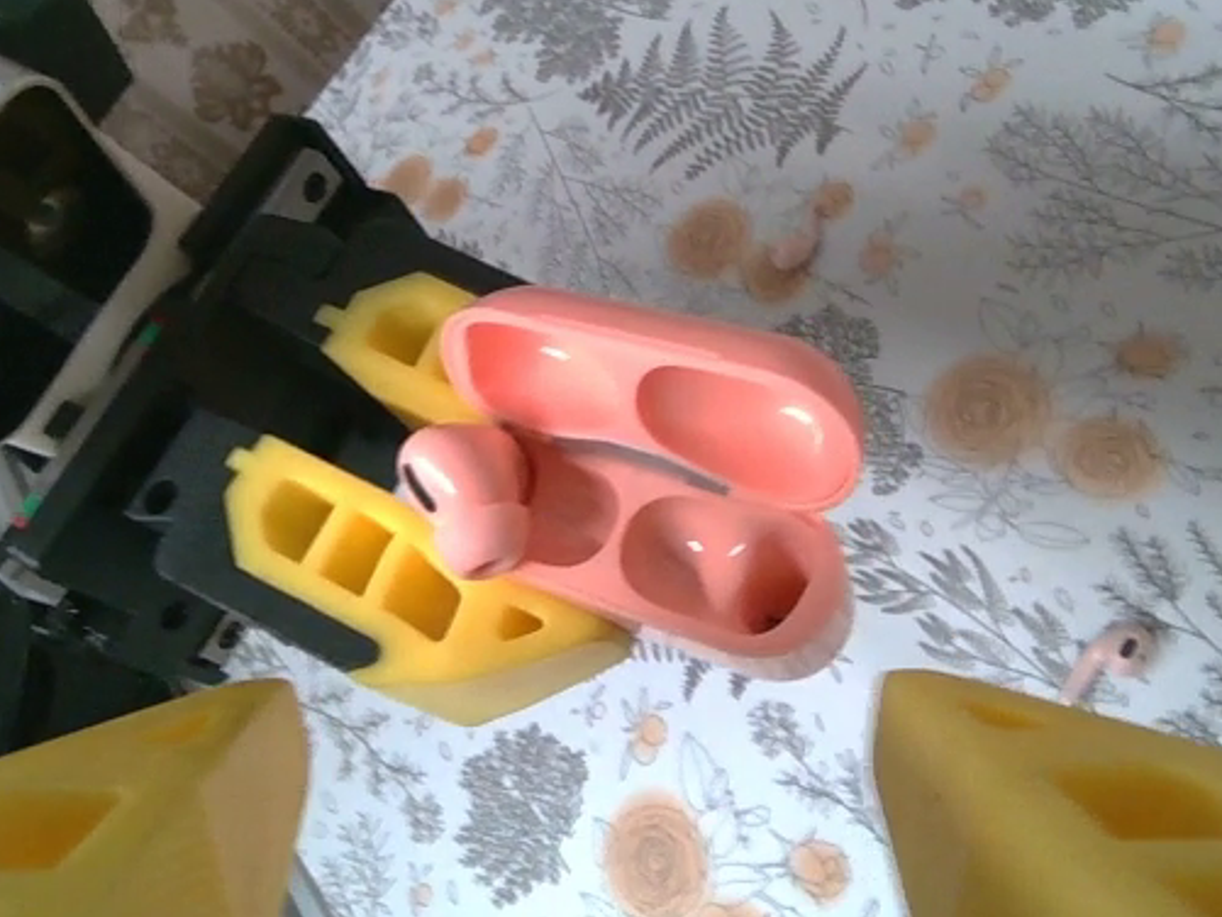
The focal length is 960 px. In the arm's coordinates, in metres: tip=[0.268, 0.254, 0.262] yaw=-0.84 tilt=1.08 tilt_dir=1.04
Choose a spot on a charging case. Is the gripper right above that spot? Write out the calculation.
Charging case: pixel (767, 613)
Where the gripper would land: (1006, 860)
Error right in the image ≈ 0.008 m (measured in the arm's xy plane; from this camera angle, the point appears left of the landing spot)
Error up in the image ≈ 0.017 m
Image right, in the arm's axes = (cos(yaw), sin(yaw)) = (cos(-0.84), sin(-0.84)) = (0.667, -0.745)
Image up, in the arm's axes = (-sin(yaw), cos(yaw)) = (0.745, 0.667)
Move = error right * image right + error up * image up = 0.008 * (0.667, -0.745) + 0.017 * (0.745, 0.667) = (0.018, 0.005) m
Goal = tip + move = (0.268, 0.254) + (0.018, 0.005) = (0.286, 0.259) m
Distance to move = sqrt(0.018^2 + 0.005^2) = 0.019 m
Lined up (within 0.02 m)? 0.019 < 0.02, so yes
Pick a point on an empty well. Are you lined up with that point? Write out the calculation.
Empty well: pixel (706, 562)
Where the gripper would land: (1006, 860)
Error right in the image ≈ 0.002 m
Error up in the image ≈ 0.024 m
Image right, in the arm's axes = (cos(yaw), sin(yaw)) = (cos(-0.84), sin(-0.84)) = (0.667, -0.745)
Image up, in the arm's axes = (-sin(yaw), cos(yaw)) = (0.745, 0.667)
Move = error right * image right + error up * image up = 0.002 * (0.667, -0.745) + 0.024 * (0.745, 0.667) = (0.019, 0.015) m
Goal = tip + move = (0.268, 0.254) + (0.019, 0.015) = (0.287, 0.269) m
Distance to move = sqrt(0.019^2 + 0.015^2) = 0.024 m
Lined up (within 0.02 m)? 0.024 >= 0.02, so no
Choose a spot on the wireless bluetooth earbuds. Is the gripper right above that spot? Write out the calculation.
Wireless bluetooth earbuds: pixel (464, 496)
Where the gripper would land: (1006, 860)
Error right in the image ≈ -0.023 m
Error up in the image ≈ 0.031 m
Image right, in the arm's axes = (cos(yaw), sin(yaw)) = (cos(-0.84), sin(-0.84)) = (0.667, -0.745)
Image up, in the arm's axes = (-sin(yaw), cos(yaw)) = (0.745, 0.667)
Move = error right * image right + error up * image up = -0.023 * (0.667, -0.745) + 0.031 * (0.745, 0.667) = (0.008, 0.038) m
Goal = tip + move = (0.268, 0.254) + (0.008, 0.038) = (0.276, 0.292) m
Distance to move = sqrt(0.008^2 + 0.038^2) = 0.039 m
Lined up (within 0.02 m)? 0.039 >= 0.02, so no
